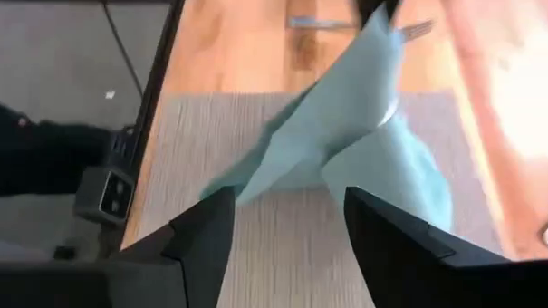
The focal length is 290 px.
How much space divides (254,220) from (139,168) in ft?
0.469

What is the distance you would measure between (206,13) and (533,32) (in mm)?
467

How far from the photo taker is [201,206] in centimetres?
8.6

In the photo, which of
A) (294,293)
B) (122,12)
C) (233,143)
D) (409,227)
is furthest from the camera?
(122,12)

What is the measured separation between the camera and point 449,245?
0.064 meters

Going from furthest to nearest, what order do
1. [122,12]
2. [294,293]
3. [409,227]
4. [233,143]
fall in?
[122,12] → [233,143] → [294,293] → [409,227]

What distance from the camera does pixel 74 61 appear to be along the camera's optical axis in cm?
41.8

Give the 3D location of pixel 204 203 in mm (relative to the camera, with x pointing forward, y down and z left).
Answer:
(89, 15, 21)

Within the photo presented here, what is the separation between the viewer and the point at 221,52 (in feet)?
1.315

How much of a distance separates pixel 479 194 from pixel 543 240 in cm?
6.6

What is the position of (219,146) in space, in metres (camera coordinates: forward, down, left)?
(0.335, -0.009, 0.062)

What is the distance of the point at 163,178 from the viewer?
319 millimetres

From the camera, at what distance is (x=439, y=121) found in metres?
0.346

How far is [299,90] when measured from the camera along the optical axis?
0.369m

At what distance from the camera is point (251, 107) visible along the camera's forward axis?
1.174 ft

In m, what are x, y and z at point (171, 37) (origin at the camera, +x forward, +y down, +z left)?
(0.417, -0.166, 0.146)

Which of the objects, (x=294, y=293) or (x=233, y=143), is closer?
(x=294, y=293)

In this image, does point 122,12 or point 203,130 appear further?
point 122,12

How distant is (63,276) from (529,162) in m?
0.420

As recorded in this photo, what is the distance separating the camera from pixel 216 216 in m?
0.080

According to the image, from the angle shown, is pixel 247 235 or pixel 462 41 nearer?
pixel 247 235

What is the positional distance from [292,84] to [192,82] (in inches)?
5.04

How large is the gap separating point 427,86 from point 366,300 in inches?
10.47
